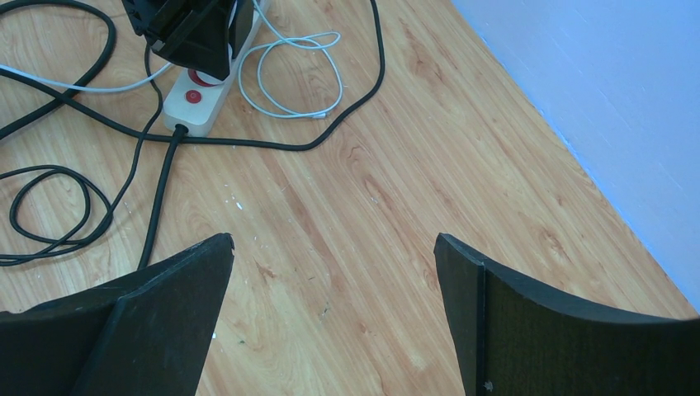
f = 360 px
How far left or right should I steer the arm to line up with the white power strip in cm?
Answer: left 15.3cm
How much more must the gripper move forward for its fingers to be level with the white power strip in cm?
Answer: 22.7cm
